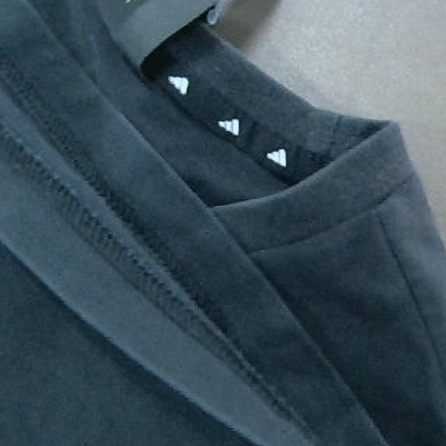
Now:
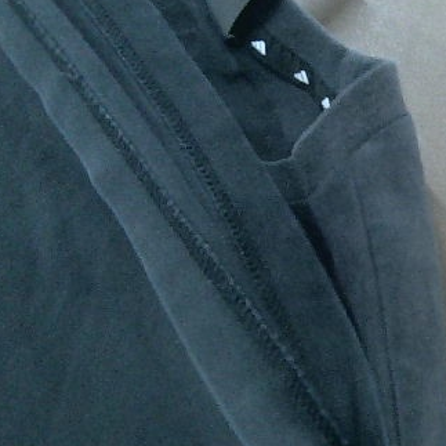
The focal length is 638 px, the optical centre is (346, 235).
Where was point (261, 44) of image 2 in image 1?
[183, 82]
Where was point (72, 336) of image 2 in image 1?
out of view
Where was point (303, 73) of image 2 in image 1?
[234, 121]
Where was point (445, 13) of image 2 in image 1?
[394, 53]
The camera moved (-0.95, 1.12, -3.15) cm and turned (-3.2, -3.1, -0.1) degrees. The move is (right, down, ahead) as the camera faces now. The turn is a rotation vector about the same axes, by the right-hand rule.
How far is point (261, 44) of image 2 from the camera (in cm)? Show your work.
Match in image 1: (183, 82)
Lens distortion: small
With the camera's turn undone = (183, 82) rotated by (3.2, 3.1, 0.1) degrees = (217, 46)
Shift in x = 217 − 261 = -44 px
Pixels from centre = 217 − 346 = -129 px
Depth = (focal length × move right − pixels from centre × move ahead) ÷ shift = (638 × (-0.95) − (-129) × (-3.15)) ÷ (-44) = (-606.1 − 406.35) ÷ (-44) = -1012.45 ÷ (-44) = 23.0 cm
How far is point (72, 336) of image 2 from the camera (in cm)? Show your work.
Match in image 1: out of view, so can't triangulate
Depth by eye ≈ 22.7 cm
